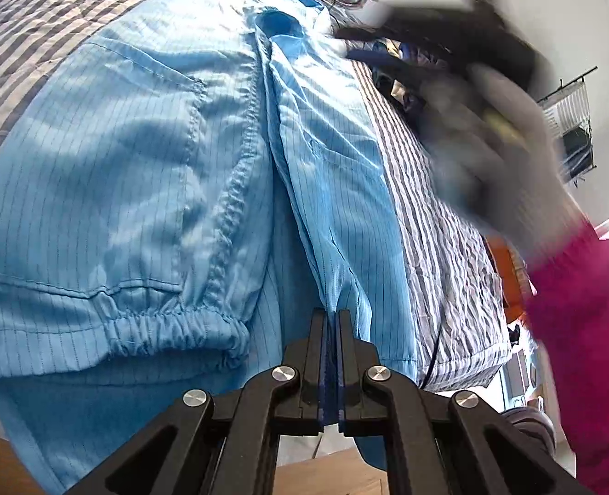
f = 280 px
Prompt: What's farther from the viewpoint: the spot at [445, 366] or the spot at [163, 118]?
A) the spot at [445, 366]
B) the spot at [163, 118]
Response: A

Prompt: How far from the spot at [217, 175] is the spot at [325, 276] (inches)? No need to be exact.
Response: 3 inches.

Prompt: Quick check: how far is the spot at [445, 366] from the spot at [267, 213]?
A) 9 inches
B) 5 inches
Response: A

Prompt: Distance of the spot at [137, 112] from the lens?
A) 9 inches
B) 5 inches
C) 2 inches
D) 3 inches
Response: B

